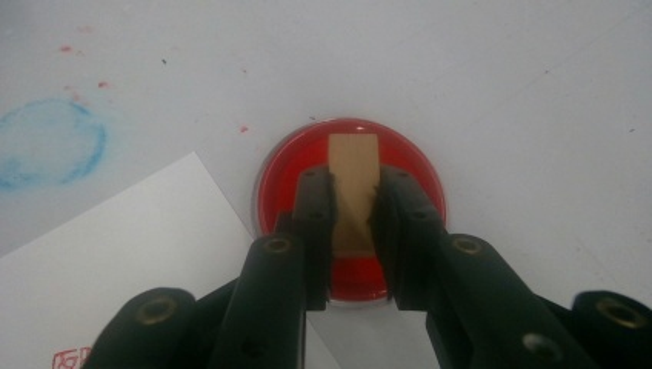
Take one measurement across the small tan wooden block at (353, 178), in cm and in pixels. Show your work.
Physical size ≈ 3.9 cm
Edges: (353, 134), (353, 255)
Size in the image = 255 - 134 = 121 px
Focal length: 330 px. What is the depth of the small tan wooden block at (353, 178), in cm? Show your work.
Distance from the camera = focal length × physical size / size in the image = 330 × 3.9 / 121 = 10.6 cm
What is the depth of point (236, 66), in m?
0.169
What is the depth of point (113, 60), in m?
0.165
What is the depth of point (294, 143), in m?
0.140
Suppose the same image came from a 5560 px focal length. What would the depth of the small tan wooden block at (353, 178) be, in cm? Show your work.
Distance from the camera = focal length × physical size / size in the image = 5560 × 3.9 / 121 = 179.2 cm
